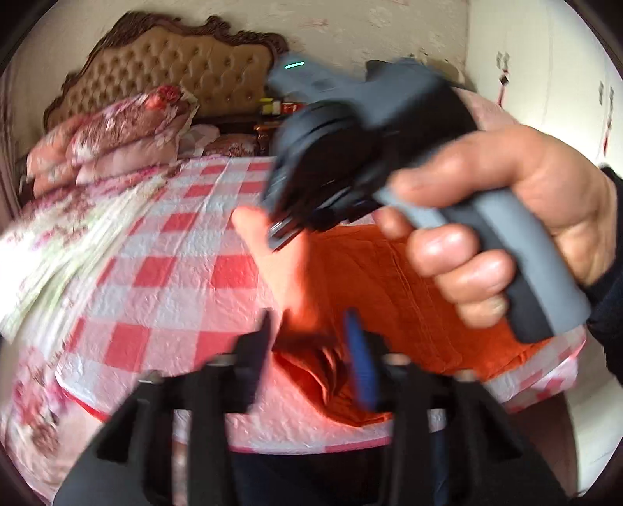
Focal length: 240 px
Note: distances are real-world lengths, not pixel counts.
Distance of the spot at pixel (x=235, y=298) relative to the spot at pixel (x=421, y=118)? 236 mm.
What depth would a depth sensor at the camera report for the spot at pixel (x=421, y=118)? 72 mm.
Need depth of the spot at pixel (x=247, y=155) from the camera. 1054 mm.
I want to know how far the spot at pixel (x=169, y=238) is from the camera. 318 mm.
